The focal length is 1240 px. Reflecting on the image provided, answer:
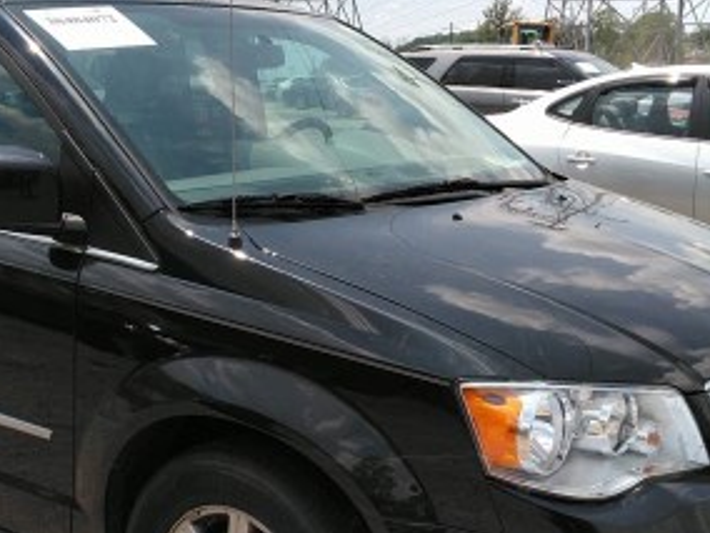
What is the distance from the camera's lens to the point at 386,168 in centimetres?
364

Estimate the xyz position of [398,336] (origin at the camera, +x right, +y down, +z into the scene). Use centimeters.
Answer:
(9, 15, 265)

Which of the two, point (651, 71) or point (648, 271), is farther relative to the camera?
point (651, 71)

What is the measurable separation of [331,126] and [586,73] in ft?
40.9

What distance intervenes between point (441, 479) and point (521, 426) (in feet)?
0.64

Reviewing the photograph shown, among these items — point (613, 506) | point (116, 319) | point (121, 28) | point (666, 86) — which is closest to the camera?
point (613, 506)

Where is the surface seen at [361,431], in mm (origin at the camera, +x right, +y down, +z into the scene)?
(12, 348, 2616)

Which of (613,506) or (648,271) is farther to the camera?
(648,271)

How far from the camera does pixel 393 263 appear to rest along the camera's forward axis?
292 centimetres

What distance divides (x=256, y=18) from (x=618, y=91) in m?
5.71

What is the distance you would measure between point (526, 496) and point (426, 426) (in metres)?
0.24

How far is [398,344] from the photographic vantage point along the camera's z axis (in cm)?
264

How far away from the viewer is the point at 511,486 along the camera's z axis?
251 centimetres

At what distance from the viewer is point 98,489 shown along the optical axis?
3077 millimetres

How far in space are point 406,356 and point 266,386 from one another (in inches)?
12.9

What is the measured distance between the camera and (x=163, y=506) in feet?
9.63

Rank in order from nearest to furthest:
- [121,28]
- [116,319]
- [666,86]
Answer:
[116,319]
[121,28]
[666,86]

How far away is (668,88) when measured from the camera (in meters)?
9.12

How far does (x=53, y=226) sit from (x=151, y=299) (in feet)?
1.12

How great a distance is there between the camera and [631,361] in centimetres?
267

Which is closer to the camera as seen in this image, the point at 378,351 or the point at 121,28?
the point at 378,351

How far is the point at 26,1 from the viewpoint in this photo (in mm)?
3523

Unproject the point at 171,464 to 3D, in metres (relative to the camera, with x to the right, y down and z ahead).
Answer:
(-0.44, 0.47, 2.92)
